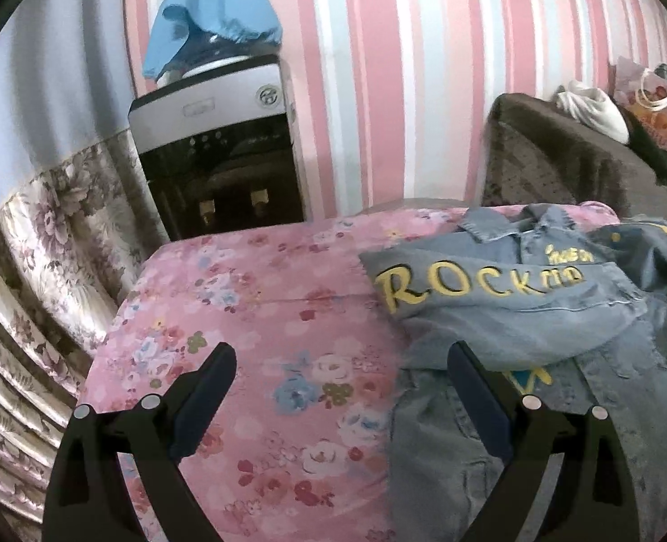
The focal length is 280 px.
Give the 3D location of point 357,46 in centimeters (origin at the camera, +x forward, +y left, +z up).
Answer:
(61.0, -6.6, 65.4)

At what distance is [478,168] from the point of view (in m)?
0.867

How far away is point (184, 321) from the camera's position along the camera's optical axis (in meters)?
0.305

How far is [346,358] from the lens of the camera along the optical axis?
25.3 centimetres

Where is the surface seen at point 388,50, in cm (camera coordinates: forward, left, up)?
(61.6, -15.7, 65.2)

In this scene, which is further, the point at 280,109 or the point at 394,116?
the point at 394,116

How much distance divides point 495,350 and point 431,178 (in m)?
0.829

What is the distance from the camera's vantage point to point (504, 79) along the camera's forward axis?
0.639 meters

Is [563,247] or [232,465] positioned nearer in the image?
[232,465]

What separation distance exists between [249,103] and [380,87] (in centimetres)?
46.0

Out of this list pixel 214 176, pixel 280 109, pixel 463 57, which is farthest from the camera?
pixel 463 57

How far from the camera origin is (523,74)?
24.09 inches

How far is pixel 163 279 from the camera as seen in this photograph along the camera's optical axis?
0.380 m

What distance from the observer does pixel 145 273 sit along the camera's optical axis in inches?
15.75

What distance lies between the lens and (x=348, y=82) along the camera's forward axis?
68.7 cm

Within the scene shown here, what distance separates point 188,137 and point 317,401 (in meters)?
0.538

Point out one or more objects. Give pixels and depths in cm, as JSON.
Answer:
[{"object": "pink floral bed", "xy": [259, 341], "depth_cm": 27.7}]

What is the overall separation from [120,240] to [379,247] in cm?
59.5
